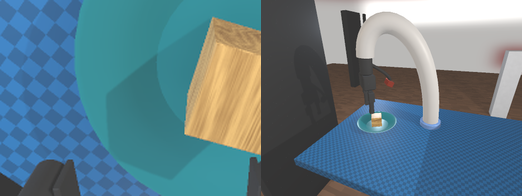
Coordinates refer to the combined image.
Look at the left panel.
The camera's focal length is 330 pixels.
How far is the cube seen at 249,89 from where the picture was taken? The z-distance from the camera to the cube seen at 249,89 is 5.0 inches.
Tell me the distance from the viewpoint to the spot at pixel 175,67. The spot at pixel 175,67 has a depth from the camera of 6.9 inches.
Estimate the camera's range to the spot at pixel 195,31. Measured from the camera, the spot at pixel 195,31 is 6.5 inches away.
